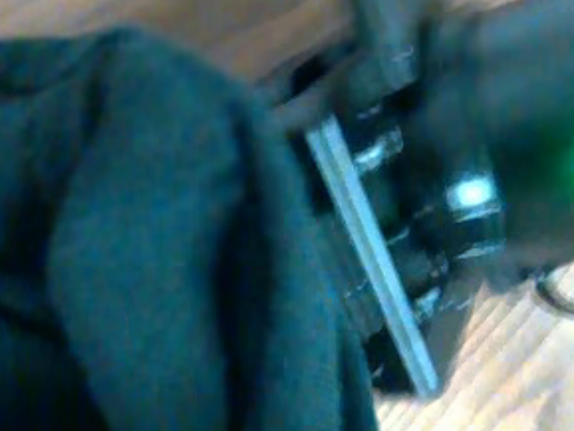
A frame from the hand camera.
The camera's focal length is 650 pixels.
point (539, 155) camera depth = 12.0cm
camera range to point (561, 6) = 12.3cm
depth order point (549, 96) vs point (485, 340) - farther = point (485, 340)
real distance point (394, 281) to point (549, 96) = 4.3cm
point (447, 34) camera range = 13.2cm
